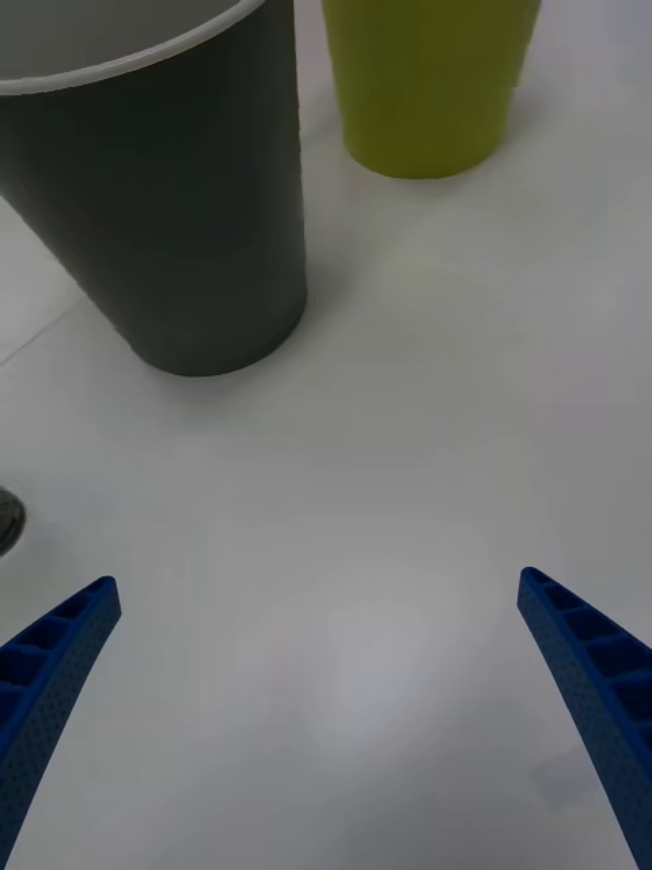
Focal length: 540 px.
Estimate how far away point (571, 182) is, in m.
0.47
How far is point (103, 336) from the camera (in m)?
0.44
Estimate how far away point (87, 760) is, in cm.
28.9
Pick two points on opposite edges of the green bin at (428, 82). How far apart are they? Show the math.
Physical size ≈ 15.1 cm
Opposite edges: (336, 89), (512, 89)
Size in pixels = 512 - 336 = 176 px
